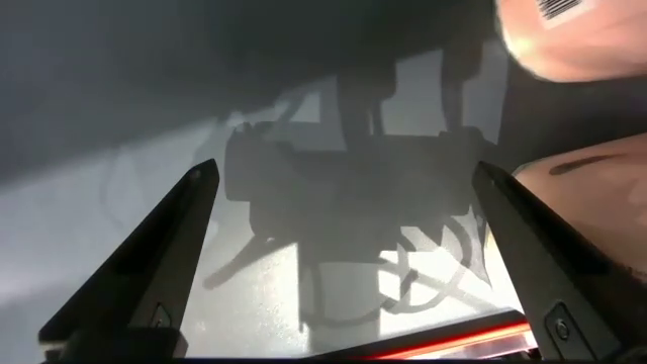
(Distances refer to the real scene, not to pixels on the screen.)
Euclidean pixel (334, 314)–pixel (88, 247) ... 5.4 inches
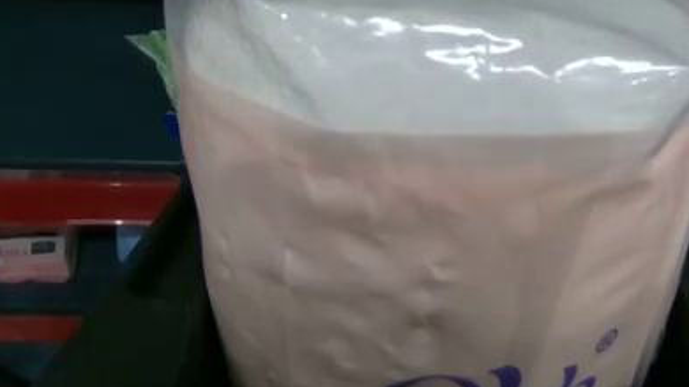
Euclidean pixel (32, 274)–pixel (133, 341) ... 30.1 inches
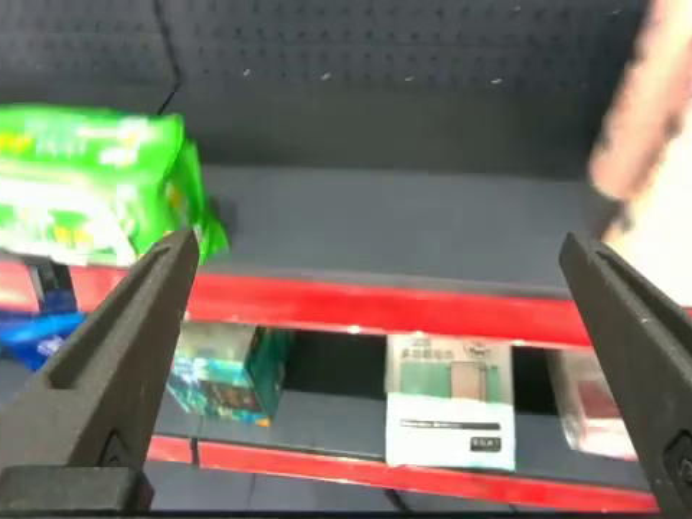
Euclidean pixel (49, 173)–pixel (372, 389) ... 21.5 inches
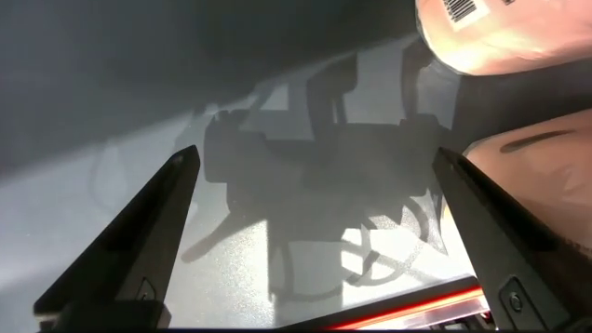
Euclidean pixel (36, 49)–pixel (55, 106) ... 1.3 inches
